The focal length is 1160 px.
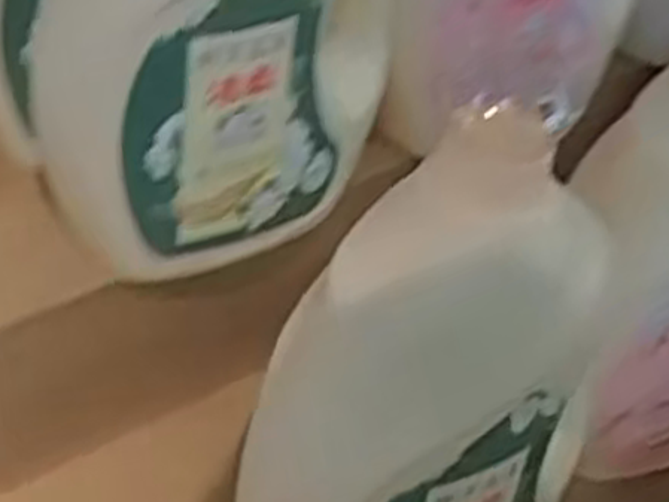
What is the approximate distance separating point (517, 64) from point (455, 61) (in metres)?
0.059

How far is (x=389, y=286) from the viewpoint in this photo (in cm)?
54.8

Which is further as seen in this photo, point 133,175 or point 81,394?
point 81,394

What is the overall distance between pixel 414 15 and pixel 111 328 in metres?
0.276

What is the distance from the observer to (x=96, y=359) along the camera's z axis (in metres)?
0.736

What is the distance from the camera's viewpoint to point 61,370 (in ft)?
2.365

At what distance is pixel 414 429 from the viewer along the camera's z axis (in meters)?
0.557

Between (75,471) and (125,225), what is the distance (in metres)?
0.192

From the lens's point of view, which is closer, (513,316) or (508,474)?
(513,316)

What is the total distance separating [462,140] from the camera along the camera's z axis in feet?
1.811

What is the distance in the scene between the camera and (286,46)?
0.646m

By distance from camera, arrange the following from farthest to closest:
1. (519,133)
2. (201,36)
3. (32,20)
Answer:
(32,20), (201,36), (519,133)

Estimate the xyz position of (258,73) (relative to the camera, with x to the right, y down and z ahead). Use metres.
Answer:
(-0.043, -0.099, 0.645)

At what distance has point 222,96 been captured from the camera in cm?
64.0

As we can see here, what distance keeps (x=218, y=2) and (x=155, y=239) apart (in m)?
0.152

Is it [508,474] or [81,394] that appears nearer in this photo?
[508,474]

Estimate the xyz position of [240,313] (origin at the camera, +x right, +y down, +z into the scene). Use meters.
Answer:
(-0.066, 0.043, 0.807)

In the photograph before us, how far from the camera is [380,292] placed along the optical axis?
54.7cm

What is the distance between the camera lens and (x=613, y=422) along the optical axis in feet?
2.577

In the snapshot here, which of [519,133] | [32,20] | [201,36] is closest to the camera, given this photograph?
[519,133]

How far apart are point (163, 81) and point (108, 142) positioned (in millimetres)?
120

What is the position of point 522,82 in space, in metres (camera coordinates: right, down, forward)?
(0.131, -0.119, 0.834)

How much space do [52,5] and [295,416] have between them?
0.318 m
